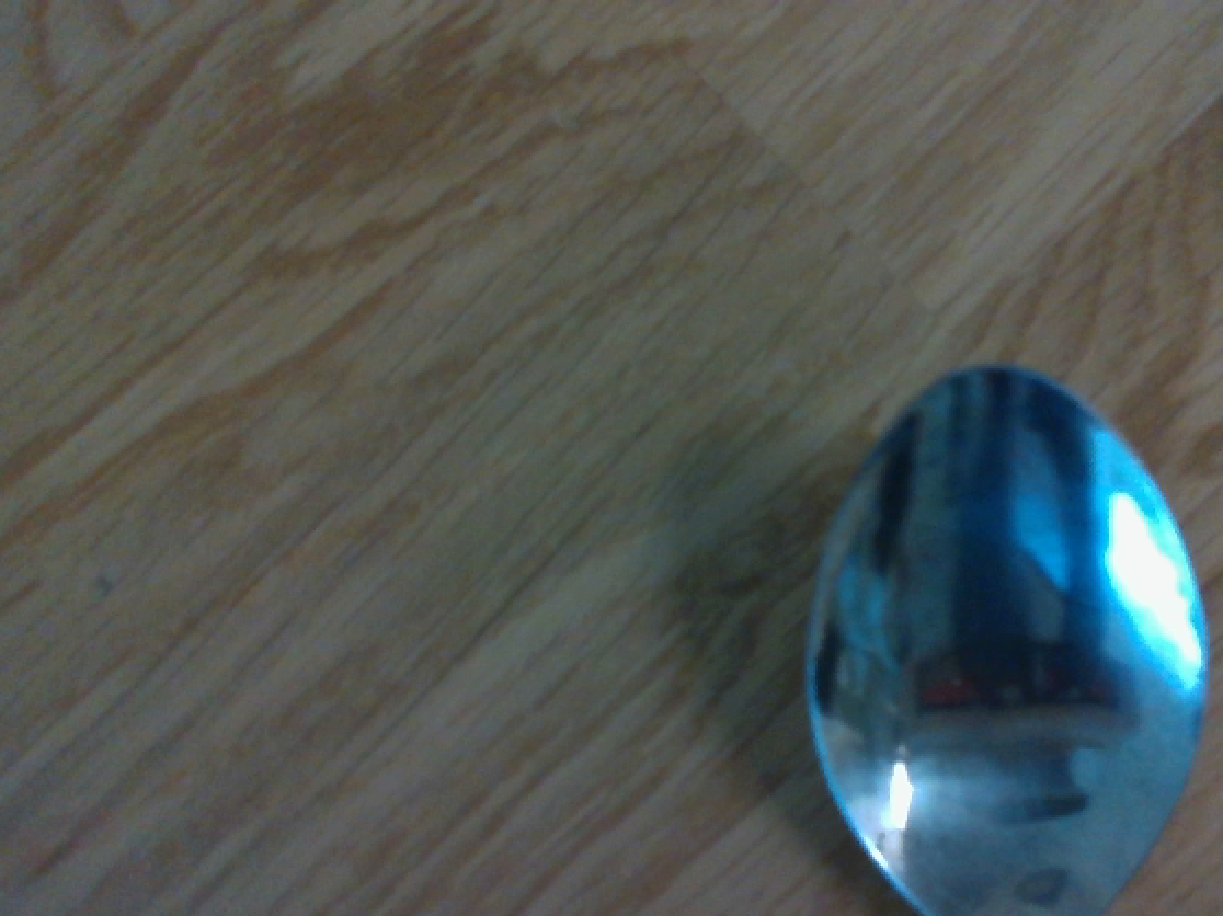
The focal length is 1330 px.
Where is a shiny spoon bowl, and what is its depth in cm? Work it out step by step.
Position in the image: (1011, 630)
Edges: (814, 614), (1182, 789)
Size in the image = √((1182 − 814)² + (789 − 614)²) = 407 px
Real size ≈ 4.1 cm
Distance from the camera = focal length × real size ÷ size in the image = 1330 × 4.1 ÷ 407 = 13.4 cm
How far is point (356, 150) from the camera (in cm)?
17.1
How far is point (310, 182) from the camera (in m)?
0.17
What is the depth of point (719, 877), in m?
0.15
